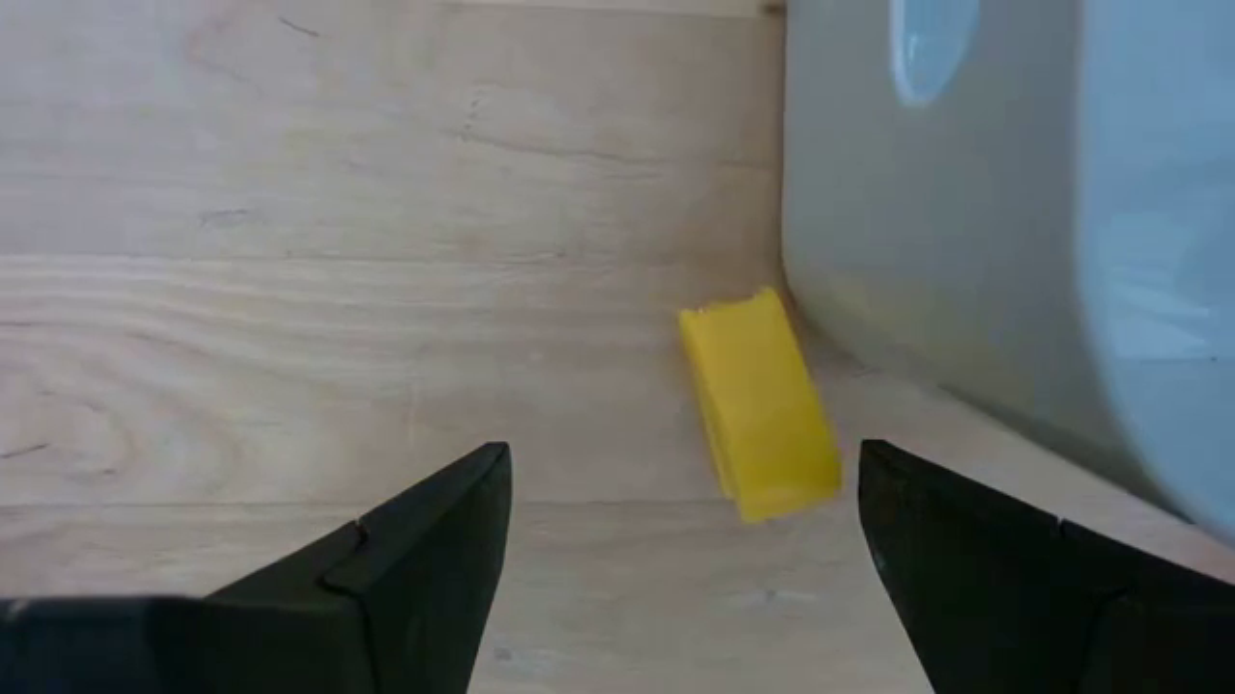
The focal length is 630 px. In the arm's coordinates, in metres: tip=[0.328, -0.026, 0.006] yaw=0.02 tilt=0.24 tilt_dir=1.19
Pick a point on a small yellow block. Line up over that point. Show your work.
Small yellow block: pixel (757, 407)
Spot straight below the gripper: (666, 439)
Offset right in the picture ~ 0.013 m
Offset up in the picture ~ 0.010 m
Picture right, in the arm's axes = (cos(yaw), sin(yaw)) = (cos(0.02), sin(0.02)) = (1.000, 0.020)
Picture up, in the arm's axes = (-sin(yaw), cos(yaw)) = (-0.020, 1.000)
Move = offset right * picture right + offset up * picture up = 0.013 * (1.000, 0.020) + 0.010 * (-0.020, 1.000) = (0.013, 0.010) m
Target = tip + move = (0.328, -0.026) + (0.013, 0.010) = (0.341, -0.016) m
Length of the move = sqrt(0.013**2 + 0.010**2) = 0.016 m
Already lined up (within 0.02 m)? 0.016 < 0.02, so yes
